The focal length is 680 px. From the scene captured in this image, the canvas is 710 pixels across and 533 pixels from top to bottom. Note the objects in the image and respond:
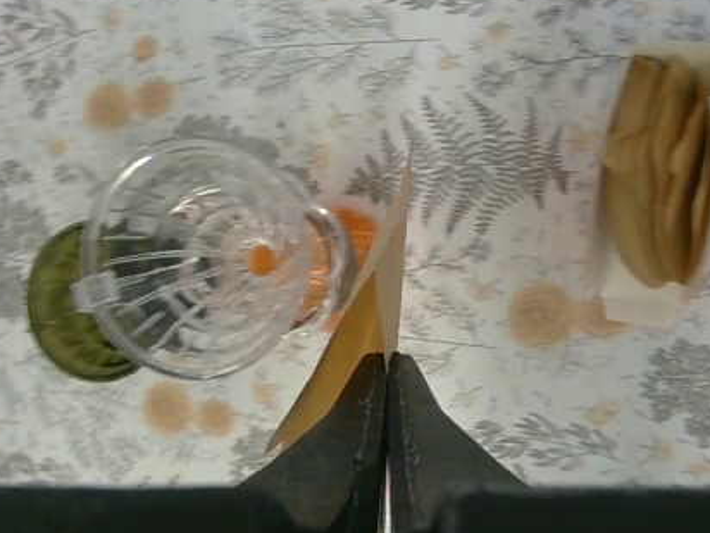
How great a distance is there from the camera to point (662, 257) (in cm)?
39.5

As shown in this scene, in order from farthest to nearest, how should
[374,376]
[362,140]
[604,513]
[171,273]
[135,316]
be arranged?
1. [362,140]
2. [171,273]
3. [135,316]
4. [374,376]
5. [604,513]

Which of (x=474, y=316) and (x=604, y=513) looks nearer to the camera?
(x=604, y=513)

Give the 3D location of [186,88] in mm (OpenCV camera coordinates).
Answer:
(-127, -135, 525)

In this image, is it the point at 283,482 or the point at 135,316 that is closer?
the point at 283,482

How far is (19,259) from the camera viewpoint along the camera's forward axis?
0.559 meters

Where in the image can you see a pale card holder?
[640,304]

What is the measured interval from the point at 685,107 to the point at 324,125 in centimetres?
24.7

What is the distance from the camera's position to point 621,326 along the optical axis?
1.458ft

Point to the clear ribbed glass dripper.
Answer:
(195, 261)

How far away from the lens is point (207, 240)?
0.351m

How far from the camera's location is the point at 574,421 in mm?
451

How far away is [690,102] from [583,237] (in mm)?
126

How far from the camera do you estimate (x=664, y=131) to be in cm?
34.8

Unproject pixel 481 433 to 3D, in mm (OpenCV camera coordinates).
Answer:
(89, 117, 466)

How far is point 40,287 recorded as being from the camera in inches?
18.29

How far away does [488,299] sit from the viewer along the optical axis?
18.37 inches

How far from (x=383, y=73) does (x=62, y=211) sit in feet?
0.908

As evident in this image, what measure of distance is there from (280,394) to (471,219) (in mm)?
190
